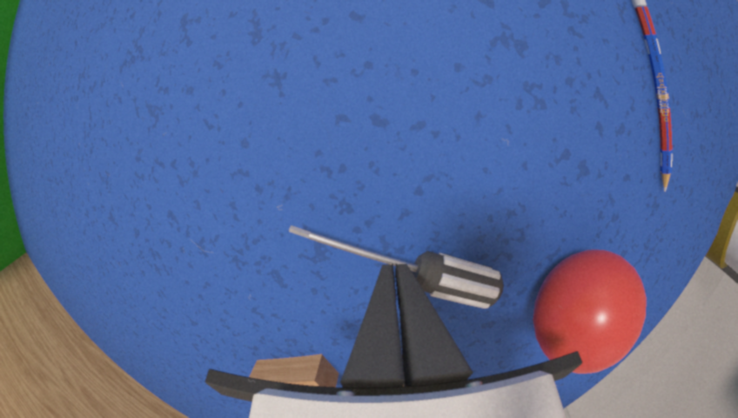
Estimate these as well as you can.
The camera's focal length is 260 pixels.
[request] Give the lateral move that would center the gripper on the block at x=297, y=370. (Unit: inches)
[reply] Left by 2.5 inches.
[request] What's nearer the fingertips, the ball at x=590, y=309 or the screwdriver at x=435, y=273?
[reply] The screwdriver.
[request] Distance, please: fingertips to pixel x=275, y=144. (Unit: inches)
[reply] 3.1 inches.
